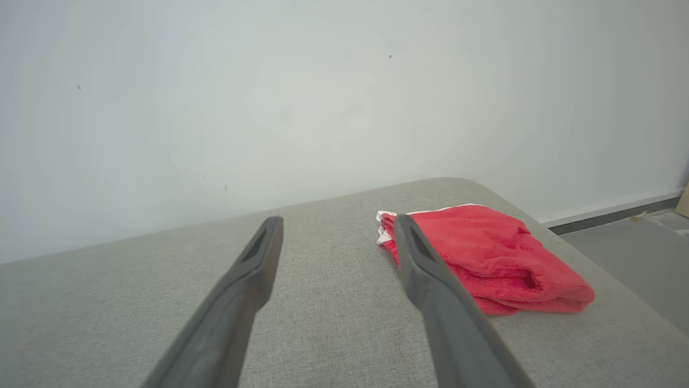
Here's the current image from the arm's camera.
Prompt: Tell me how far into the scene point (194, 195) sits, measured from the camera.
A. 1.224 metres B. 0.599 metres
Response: B

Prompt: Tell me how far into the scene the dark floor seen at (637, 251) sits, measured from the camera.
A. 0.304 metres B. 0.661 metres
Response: B

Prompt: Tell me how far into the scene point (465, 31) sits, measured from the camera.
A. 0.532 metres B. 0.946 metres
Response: A

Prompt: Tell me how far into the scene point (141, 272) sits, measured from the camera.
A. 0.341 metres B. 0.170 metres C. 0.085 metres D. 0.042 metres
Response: A

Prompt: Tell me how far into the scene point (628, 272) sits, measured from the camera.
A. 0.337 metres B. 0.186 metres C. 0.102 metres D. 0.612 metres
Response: D

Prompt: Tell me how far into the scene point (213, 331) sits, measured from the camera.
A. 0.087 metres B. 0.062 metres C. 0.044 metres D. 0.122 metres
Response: B

